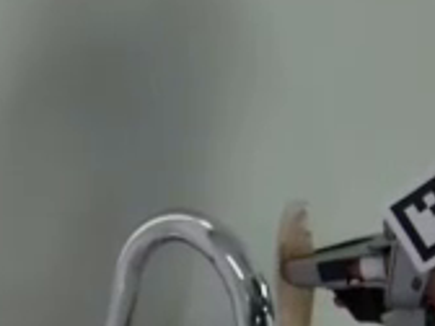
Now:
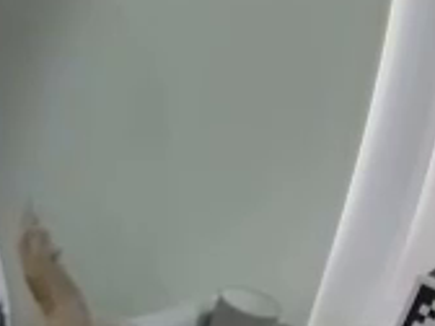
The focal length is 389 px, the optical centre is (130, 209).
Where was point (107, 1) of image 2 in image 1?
[270, 82]
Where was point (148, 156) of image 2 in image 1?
[311, 206]
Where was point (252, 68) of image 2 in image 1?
[397, 117]
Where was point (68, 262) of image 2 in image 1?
hidden
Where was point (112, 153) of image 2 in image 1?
[281, 207]
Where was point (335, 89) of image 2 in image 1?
out of view
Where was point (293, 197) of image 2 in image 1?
out of view
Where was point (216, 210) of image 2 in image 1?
hidden
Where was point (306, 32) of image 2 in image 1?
out of view
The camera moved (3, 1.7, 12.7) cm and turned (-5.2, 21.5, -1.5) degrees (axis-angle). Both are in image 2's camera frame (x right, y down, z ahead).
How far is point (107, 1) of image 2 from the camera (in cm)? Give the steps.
Same point in image 1: (270, 82)
Lens distortion: too large to triangulate
Depth by eye: about 44.6 cm
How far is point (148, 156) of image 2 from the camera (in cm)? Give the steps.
Same point in image 1: (311, 206)
Lens distortion: too large to triangulate
Depth by eye: about 55.7 cm
